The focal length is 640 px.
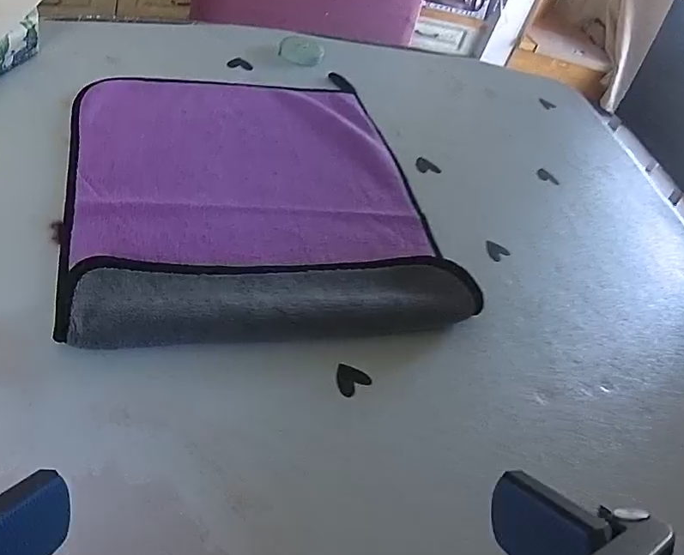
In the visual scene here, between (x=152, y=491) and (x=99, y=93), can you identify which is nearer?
(x=152, y=491)

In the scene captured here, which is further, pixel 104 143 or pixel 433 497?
pixel 104 143

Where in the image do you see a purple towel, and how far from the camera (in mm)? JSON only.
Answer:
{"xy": [240, 170], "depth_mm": 527}

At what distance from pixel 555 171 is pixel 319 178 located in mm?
313

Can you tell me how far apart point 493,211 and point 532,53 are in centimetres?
230.6

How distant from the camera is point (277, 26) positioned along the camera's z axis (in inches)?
76.55

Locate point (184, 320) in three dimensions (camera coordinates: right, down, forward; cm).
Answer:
(-9.8, 2.6, 38.9)

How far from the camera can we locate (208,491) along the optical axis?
0.337 m

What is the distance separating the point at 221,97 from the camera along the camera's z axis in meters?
0.596

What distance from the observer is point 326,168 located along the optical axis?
563 millimetres

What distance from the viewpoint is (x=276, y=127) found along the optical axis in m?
0.584

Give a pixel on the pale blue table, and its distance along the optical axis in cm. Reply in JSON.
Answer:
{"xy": [197, 431], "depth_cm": 35.9}

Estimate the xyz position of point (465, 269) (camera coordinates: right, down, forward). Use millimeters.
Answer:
(104, -7, 534)

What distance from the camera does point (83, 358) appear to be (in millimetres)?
367

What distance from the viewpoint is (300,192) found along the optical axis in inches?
20.81

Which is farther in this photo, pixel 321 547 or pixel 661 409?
pixel 661 409

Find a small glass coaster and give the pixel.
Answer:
(302,50)

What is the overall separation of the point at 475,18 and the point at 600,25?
3.096 ft

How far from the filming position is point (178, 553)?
12.07 inches

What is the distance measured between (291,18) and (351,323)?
1740 mm
